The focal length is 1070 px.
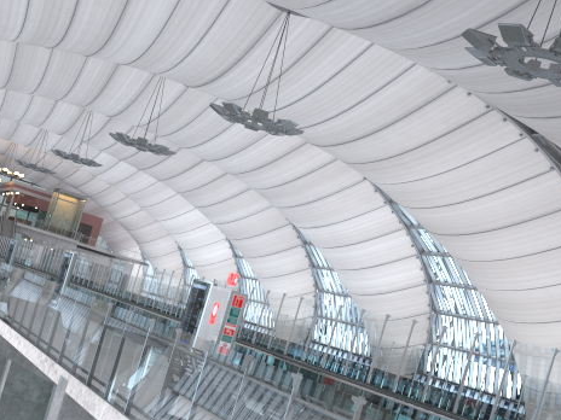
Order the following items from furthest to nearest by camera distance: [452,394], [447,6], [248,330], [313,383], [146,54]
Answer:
1. [146,54]
2. [447,6]
3. [248,330]
4. [452,394]
5. [313,383]

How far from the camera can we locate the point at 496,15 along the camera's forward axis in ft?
110

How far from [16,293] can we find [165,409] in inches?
404

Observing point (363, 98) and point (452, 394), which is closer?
point (452, 394)

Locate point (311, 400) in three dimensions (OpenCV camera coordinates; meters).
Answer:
(0.21, 1.30, 7.36)

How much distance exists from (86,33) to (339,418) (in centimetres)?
4297

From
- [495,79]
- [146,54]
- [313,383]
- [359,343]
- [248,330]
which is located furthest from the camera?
[146,54]

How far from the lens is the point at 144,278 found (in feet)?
115

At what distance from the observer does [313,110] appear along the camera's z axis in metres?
52.0

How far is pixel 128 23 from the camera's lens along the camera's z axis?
46.8m

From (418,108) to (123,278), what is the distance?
1846cm

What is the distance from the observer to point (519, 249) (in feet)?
182

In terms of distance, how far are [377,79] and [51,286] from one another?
3369 centimetres

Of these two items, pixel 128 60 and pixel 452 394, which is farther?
pixel 128 60

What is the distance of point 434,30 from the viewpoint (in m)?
35.3

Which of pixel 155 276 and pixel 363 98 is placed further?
pixel 363 98

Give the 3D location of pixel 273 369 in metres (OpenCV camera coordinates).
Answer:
(-0.05, 1.20, 8.07)

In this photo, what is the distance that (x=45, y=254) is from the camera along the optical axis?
52.6 m

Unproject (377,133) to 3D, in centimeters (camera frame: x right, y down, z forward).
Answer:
(455, -362, 5221)

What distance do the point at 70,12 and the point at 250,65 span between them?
28.0 feet

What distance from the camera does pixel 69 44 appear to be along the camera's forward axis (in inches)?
1954

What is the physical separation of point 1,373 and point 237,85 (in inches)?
708

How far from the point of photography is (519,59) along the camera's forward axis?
88.2ft
